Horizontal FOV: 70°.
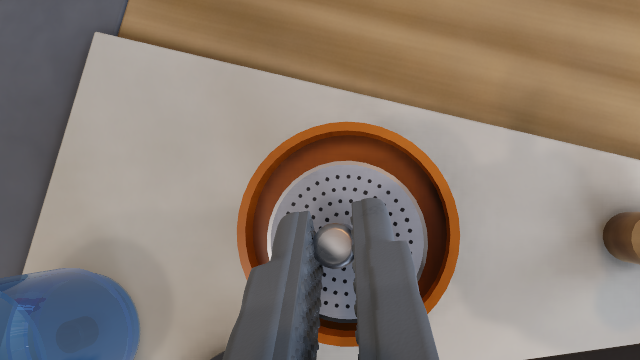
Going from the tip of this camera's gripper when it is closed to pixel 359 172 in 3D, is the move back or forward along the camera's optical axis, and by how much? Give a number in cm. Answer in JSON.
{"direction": "forward", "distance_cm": 2.3}

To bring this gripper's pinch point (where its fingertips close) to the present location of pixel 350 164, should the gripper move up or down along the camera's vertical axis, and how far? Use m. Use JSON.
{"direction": "up", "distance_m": 0.023}

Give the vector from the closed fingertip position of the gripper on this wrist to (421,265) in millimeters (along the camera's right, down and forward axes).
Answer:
(32, 14, 17)

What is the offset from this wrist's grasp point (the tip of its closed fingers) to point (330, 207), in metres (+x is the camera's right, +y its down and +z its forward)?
(-0.002, -0.007, 0.024)

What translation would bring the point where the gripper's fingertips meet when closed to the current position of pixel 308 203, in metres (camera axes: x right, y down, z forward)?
(-0.010, -0.008, 0.025)

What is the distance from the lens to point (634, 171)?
11.57 inches

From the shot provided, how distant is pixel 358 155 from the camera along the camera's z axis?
8.10 inches

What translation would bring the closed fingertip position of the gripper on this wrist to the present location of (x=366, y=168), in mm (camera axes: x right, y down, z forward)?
(12, -21, 23)

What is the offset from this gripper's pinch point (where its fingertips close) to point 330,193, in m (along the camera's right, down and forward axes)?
(-0.001, -0.012, 0.024)

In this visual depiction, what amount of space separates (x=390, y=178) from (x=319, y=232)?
0.047 m

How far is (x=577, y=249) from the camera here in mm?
295

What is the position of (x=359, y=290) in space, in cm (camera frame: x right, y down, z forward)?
(0.9, 2.5, 10.3)

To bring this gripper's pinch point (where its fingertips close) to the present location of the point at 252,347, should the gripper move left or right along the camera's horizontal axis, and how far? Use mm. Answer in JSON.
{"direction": "left", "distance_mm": 19}

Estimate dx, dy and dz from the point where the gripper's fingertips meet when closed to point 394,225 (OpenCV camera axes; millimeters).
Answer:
(22, 0, 20)

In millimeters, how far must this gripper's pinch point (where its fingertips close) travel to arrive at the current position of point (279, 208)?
35

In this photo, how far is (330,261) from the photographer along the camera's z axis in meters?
0.137

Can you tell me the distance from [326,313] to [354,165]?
57 mm

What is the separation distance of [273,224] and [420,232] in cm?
5.6

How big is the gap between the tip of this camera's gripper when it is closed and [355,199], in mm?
26

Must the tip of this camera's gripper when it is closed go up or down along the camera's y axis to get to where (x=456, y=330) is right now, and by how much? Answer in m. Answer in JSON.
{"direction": "down", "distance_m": 0.082}
